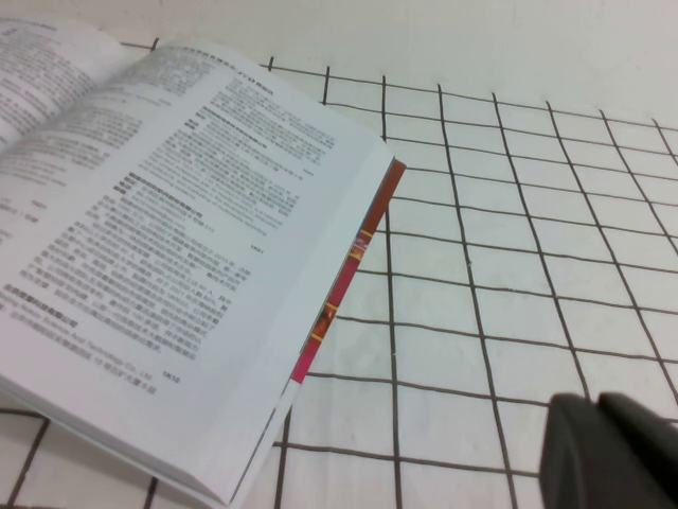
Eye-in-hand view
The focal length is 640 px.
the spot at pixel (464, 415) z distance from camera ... 29.6 centimeters
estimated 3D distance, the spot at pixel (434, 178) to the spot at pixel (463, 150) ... 5.3 centimeters
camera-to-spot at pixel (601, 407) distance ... 10.8 centimeters
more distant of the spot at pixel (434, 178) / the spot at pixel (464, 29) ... the spot at pixel (464, 29)
